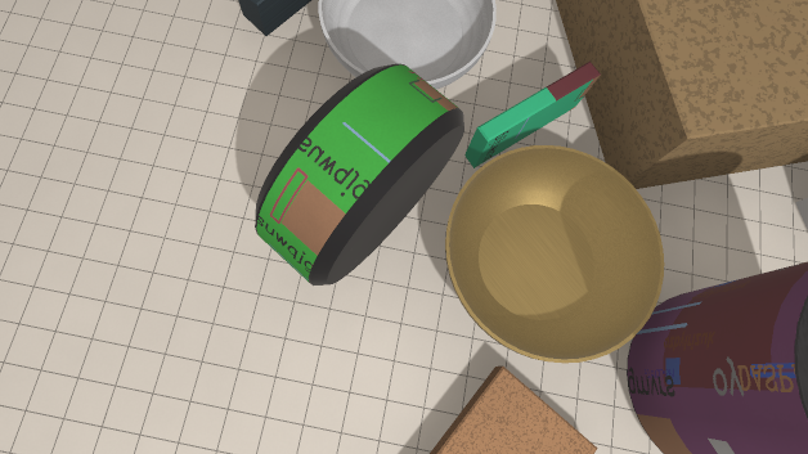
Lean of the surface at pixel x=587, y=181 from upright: 29°
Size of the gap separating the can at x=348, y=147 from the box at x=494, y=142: 0.9cm
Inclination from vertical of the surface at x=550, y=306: 90°
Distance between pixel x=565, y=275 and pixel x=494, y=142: 6.6cm
